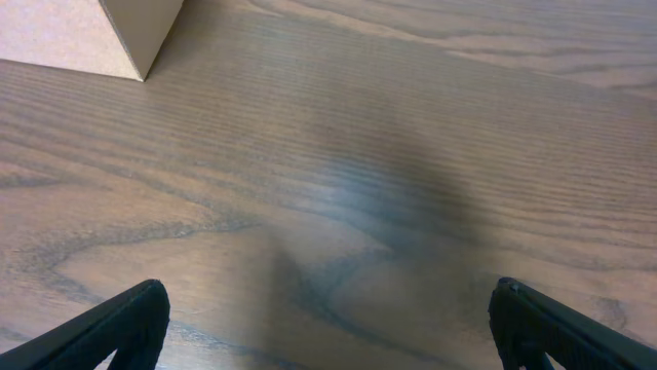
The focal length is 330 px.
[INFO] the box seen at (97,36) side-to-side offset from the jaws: Left: 0.140 metres.
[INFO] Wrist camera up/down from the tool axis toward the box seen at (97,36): Up.
